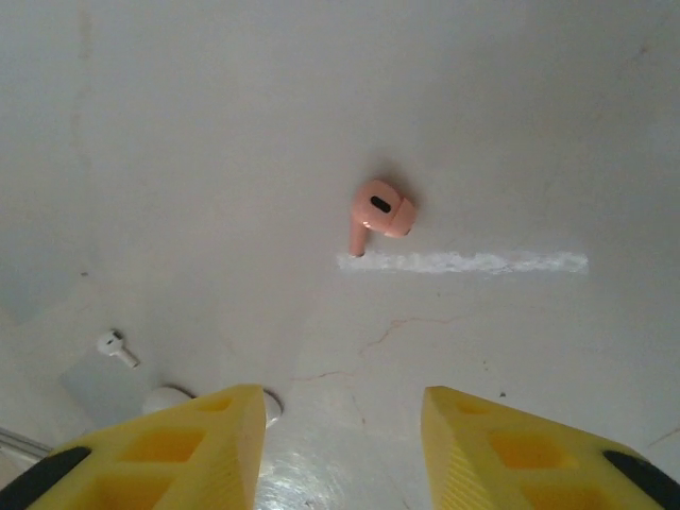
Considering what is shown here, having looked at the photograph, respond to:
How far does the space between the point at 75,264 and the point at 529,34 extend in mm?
264

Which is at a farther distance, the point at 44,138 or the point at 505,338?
the point at 44,138

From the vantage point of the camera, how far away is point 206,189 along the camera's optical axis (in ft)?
0.573

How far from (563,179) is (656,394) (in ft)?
0.284

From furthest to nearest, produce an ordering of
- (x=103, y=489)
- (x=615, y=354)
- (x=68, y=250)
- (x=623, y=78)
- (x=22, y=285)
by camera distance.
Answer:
(x=22, y=285) > (x=68, y=250) > (x=615, y=354) > (x=623, y=78) > (x=103, y=489)

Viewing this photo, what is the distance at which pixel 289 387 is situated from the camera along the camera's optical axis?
9.08 inches

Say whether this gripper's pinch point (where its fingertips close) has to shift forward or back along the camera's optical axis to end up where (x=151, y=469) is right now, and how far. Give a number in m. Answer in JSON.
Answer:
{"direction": "back", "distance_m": 0.035}

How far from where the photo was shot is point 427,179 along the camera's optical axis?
0.133 meters

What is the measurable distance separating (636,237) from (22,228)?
314 millimetres

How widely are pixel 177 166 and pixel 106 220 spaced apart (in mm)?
70

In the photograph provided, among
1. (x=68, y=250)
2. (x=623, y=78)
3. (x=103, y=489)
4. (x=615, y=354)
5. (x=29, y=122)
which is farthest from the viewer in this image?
(x=68, y=250)

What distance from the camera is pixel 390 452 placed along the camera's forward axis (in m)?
0.225

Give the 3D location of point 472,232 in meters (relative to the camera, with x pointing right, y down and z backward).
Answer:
(0.044, -0.008, -0.137)

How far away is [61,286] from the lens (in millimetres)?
278

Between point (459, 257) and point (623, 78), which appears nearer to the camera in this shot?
point (623, 78)

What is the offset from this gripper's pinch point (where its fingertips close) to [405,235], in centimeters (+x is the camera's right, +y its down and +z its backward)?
(2.2, -4.1, -5.4)

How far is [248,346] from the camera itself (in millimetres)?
225

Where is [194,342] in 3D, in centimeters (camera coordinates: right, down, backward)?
(-8.5, 5.2, -24.6)

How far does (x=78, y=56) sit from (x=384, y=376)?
18.6 centimetres

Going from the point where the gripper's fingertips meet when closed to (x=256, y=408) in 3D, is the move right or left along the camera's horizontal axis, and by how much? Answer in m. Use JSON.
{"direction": "left", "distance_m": 0.018}

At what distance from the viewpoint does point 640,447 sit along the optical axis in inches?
6.17

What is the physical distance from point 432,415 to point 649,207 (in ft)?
0.277

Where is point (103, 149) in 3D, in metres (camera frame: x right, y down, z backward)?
(-0.106, -0.048, -0.188)

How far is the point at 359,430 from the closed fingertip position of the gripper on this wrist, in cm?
14.7

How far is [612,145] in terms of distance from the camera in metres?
0.108

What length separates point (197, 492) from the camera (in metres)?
0.054

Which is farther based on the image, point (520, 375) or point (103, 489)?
point (520, 375)
